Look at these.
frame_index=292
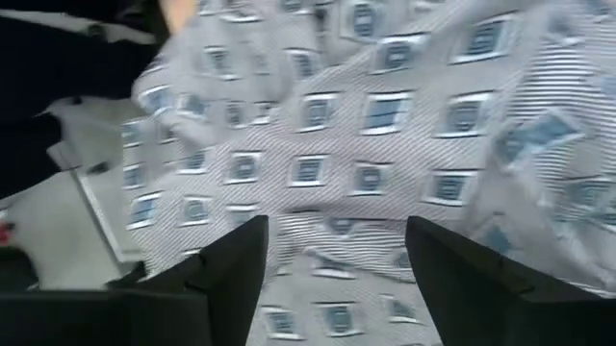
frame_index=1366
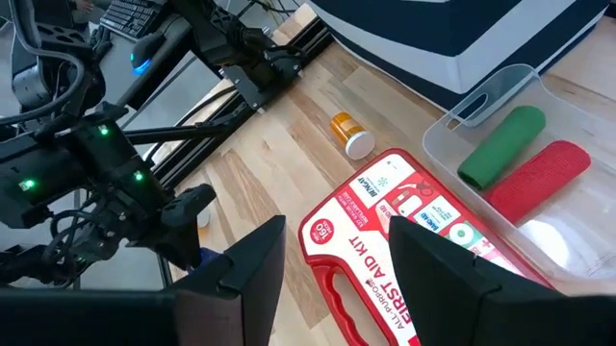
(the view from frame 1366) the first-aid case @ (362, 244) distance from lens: 0.324 m
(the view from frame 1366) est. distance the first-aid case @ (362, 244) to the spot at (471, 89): 0.205 m
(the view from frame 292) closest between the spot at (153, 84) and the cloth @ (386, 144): the cloth @ (386, 144)
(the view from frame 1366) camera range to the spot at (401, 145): 0.448 m
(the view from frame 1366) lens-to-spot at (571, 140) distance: 0.347 m
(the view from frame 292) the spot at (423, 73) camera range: 0.118 m
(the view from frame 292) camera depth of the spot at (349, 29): 0.127 m
